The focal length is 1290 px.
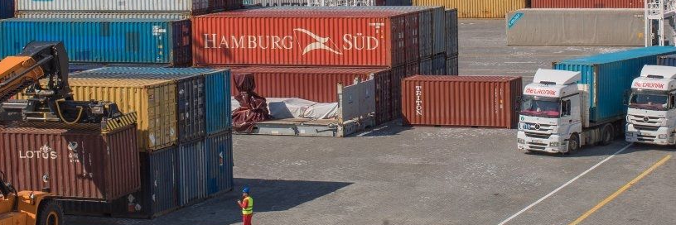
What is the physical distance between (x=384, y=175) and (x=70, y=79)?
10663mm

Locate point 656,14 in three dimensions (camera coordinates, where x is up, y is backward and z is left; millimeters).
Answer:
(5711, -74670, -18549)

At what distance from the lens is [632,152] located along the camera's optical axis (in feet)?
148

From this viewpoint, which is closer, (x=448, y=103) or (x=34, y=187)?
(x=34, y=187)

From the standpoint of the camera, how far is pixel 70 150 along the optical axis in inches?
1349

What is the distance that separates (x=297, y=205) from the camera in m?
37.9

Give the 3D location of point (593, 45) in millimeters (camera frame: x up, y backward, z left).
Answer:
(4076, -78613, -15637)

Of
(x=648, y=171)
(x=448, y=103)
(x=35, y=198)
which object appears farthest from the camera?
(x=448, y=103)

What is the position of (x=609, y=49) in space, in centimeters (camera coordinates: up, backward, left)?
(382, -7753, -1638)

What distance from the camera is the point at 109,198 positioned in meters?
34.3

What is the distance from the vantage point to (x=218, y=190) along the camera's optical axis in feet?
130

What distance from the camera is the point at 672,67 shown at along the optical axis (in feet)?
150

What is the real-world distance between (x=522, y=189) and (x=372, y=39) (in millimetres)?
14928

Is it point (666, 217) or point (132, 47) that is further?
point (132, 47)

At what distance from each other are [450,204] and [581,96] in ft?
32.4

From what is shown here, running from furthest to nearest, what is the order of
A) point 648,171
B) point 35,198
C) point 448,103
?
point 448,103, point 648,171, point 35,198

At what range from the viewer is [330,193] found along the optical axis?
129ft

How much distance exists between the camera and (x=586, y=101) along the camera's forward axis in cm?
4535

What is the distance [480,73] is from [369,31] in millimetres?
15871

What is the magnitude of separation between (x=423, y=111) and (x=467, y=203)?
13.9 meters

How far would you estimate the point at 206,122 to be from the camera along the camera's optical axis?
38654mm

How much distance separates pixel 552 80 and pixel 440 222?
10663mm

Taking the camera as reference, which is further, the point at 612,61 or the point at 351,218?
the point at 612,61
